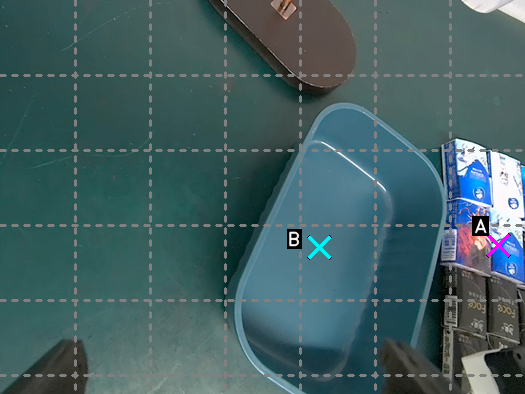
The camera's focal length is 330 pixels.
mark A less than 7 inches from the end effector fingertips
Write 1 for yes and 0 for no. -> 0
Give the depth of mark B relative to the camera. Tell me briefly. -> I'd estimate 13.6 inches.
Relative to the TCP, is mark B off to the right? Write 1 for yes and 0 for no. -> 1
